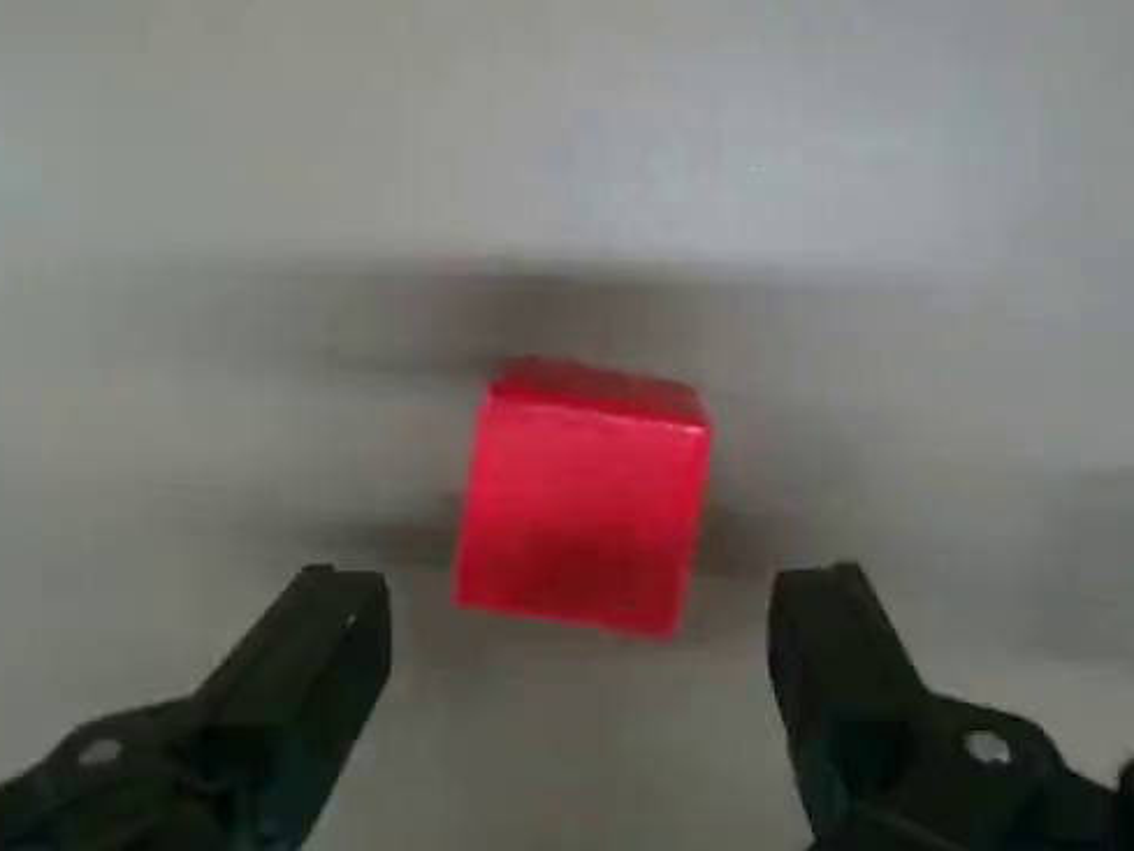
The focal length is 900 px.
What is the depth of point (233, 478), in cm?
23.3
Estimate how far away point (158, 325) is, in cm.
23.1
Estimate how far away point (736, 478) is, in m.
0.23
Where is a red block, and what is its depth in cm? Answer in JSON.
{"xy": [592, 455], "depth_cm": 18.9}
